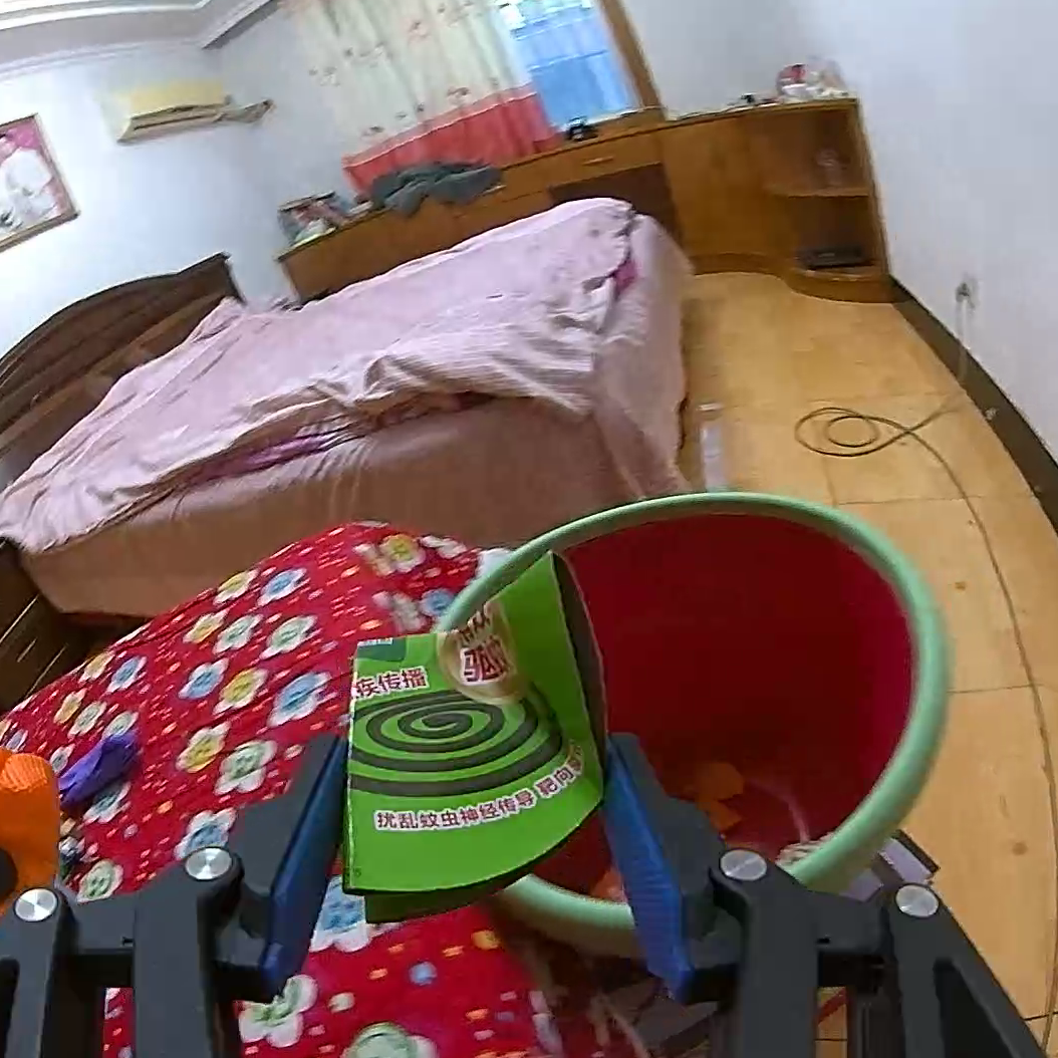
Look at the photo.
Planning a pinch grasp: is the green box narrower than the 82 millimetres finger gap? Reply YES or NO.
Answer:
YES
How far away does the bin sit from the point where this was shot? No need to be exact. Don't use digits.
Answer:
two hundred five millimetres
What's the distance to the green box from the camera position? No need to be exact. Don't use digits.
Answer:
one hundred eleven millimetres
